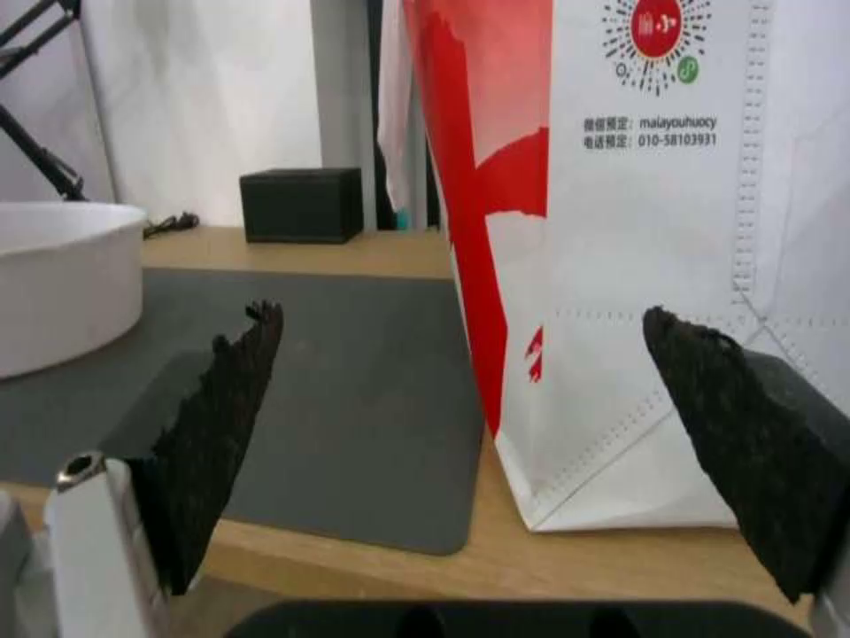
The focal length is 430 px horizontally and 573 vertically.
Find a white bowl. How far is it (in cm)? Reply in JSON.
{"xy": [69, 255], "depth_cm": 42.9}
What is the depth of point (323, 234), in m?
0.79
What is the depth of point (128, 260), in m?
0.50
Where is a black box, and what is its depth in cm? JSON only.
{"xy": [302, 205], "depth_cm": 78.8}
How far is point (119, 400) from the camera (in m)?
0.40
